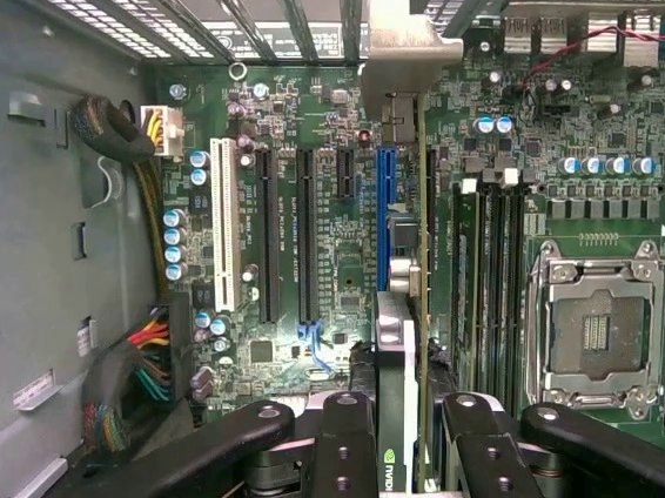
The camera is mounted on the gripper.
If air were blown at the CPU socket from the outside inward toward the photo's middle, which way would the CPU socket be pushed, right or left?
Left.
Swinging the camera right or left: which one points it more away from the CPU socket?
Left.
